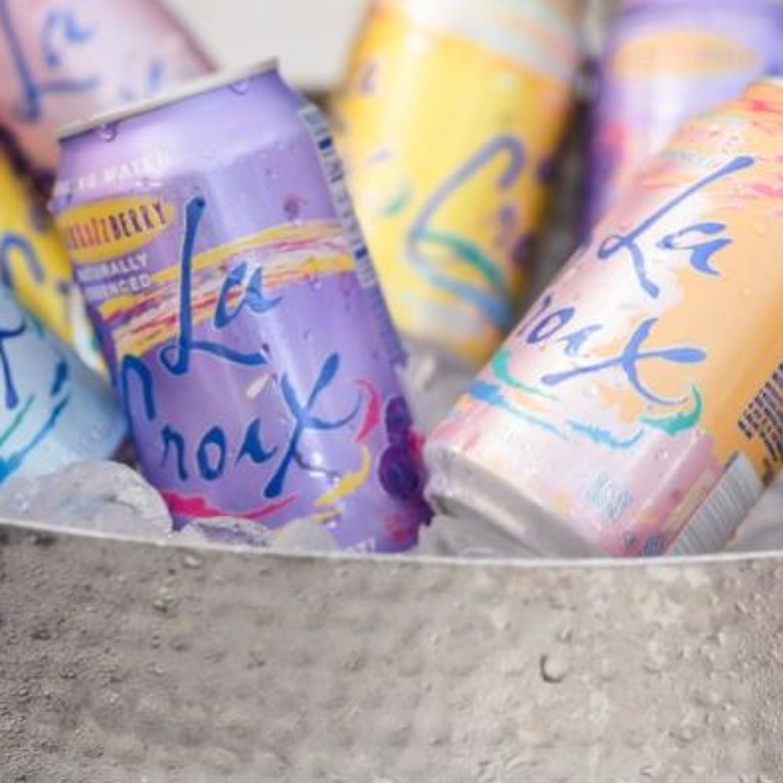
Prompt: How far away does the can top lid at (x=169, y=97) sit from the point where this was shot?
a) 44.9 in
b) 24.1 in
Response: b)

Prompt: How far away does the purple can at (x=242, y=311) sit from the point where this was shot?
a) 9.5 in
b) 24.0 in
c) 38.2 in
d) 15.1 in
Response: b)

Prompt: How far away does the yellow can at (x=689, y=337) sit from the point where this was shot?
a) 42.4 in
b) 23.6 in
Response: b)

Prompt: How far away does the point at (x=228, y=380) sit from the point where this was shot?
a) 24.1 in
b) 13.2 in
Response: a)

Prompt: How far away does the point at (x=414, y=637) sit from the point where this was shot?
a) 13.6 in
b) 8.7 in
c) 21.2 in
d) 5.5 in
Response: c)

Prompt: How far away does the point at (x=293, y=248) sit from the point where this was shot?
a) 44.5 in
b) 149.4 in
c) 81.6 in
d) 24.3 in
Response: d)

